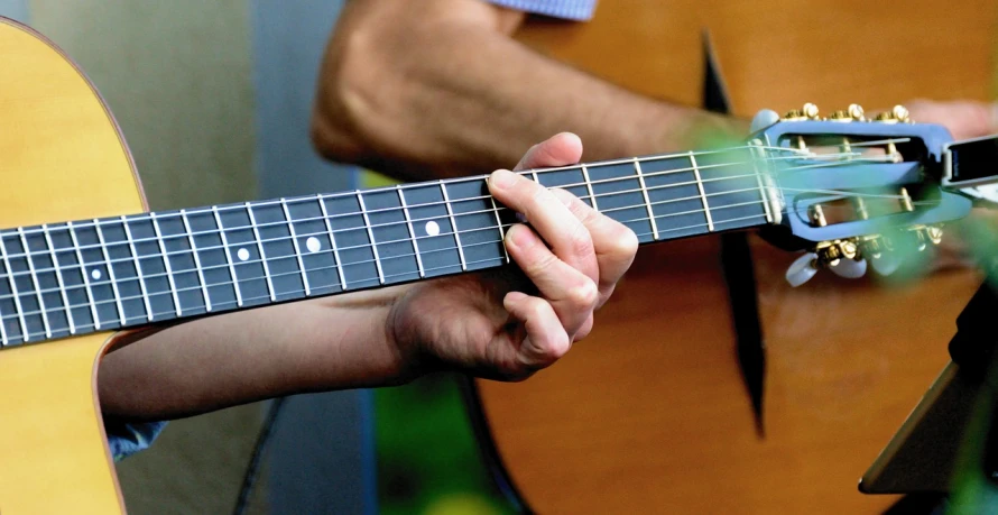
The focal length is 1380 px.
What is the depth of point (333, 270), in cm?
73.6
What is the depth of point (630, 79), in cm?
104.4
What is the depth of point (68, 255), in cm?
69.1
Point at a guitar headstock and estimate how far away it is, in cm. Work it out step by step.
Position in the image: (857, 184)
Opposite edges: (760, 159), (967, 213)
Span in pixels = sqrt((967 - 760)^2 + (213 - 159)^2) = 214 px
True span ≈ 13.0 cm
Distance = focal length * true span / span in pixels = 1380 * 13.0 / 214 = 83.8 cm
